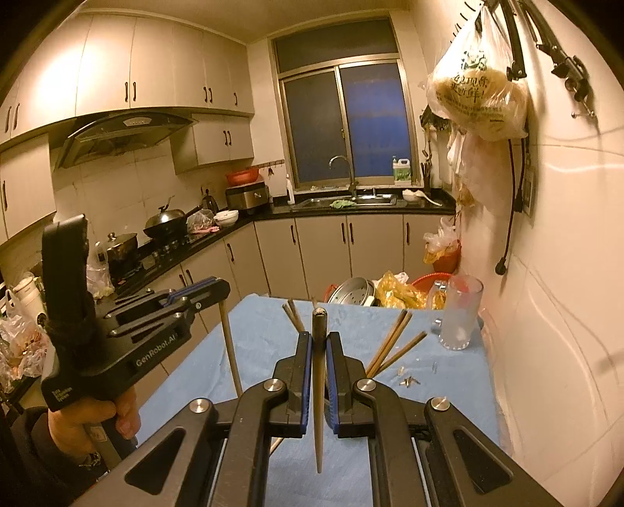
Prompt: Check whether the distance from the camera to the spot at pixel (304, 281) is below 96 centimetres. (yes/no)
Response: no

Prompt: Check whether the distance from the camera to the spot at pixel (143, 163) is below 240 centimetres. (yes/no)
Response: yes

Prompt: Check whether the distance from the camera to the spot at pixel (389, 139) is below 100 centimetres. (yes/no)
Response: no

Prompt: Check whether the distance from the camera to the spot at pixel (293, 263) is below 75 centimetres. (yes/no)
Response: no

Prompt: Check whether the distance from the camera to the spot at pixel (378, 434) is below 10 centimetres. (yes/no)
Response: yes

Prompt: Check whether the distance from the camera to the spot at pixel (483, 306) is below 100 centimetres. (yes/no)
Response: yes

